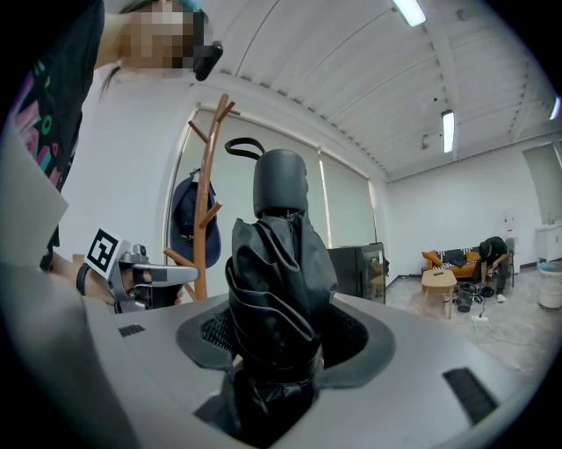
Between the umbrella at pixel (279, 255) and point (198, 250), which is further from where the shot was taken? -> point (198, 250)
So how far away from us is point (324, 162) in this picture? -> 1.943 m
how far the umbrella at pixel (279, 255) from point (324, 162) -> 2.224 m
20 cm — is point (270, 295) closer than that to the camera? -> yes
